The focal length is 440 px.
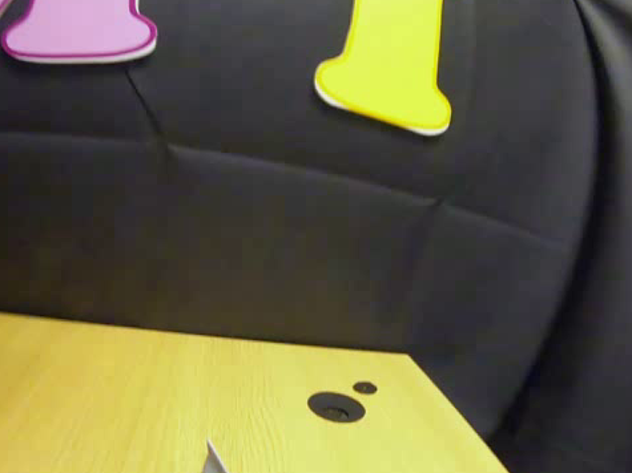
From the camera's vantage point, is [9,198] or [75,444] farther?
[9,198]

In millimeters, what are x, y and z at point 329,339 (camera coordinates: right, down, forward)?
(19, 140, 501)

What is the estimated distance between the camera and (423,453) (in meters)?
0.312

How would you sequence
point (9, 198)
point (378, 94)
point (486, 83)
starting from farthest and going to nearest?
point (486, 83) → point (378, 94) → point (9, 198)

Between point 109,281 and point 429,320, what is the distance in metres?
0.393

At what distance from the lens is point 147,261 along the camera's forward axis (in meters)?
0.413

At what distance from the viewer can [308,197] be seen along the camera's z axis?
17.08 inches

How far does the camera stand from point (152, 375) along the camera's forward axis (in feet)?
1.140

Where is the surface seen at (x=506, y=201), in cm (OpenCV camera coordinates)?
(25.1, -6.3, 51.2)

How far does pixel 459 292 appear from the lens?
1.724 feet

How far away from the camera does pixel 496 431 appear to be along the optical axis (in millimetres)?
613

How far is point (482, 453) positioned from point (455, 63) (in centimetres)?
46.3

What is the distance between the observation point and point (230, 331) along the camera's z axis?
0.468 metres

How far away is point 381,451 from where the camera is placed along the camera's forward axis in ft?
1.007

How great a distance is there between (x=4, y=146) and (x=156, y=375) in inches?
11.95

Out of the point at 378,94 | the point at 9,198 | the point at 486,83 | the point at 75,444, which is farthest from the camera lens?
the point at 486,83

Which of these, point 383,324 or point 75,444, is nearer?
point 75,444

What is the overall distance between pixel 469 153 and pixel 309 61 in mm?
215

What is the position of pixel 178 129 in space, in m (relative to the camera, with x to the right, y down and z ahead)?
(-0.121, -0.120, 0.377)

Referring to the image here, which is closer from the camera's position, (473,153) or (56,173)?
(56,173)

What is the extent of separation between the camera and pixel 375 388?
1.375 feet

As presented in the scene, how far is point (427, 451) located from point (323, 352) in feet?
0.651

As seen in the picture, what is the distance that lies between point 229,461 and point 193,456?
1.05 inches
